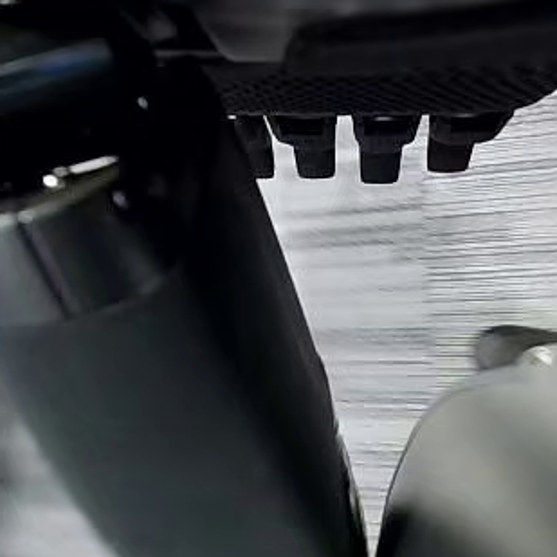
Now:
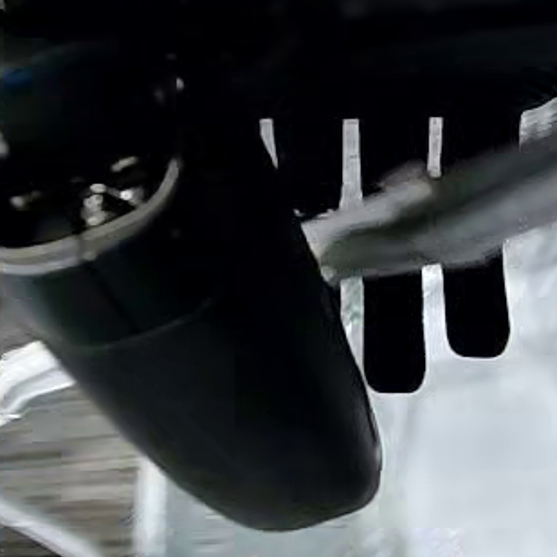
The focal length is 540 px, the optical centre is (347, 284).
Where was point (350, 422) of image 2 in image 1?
on the gripper
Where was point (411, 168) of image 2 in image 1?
moved
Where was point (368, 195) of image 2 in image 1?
moved
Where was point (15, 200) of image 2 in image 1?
on the gripper
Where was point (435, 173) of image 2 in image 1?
moved
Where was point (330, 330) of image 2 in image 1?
on the gripper
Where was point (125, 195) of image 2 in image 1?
moved
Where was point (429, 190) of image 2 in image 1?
moved
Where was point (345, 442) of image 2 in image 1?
on the gripper
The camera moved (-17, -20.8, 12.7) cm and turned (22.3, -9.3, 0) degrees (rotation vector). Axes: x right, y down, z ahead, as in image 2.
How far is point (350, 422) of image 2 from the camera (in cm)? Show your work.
In image 1: it moves with the camera, so can't triangulate
Estimated depth ≈ 7.4 cm
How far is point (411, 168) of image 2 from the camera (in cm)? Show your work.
In image 1: it moved, so can't triangulate
Estimated depth ≈ 9.6 cm
